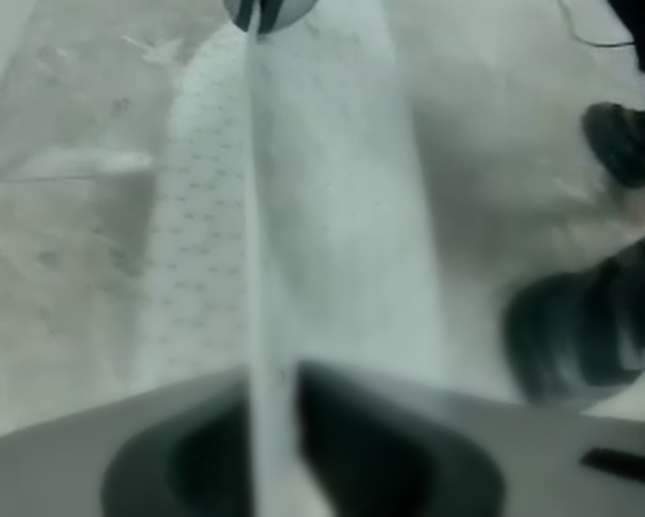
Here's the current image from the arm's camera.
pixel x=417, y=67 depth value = 304 mm
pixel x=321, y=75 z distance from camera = 263 mm
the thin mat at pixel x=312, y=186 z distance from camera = 220 mm
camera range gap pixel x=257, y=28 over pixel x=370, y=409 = 25 mm
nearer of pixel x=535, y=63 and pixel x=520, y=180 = Pixel x=520, y=180
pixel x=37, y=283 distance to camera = 169 mm
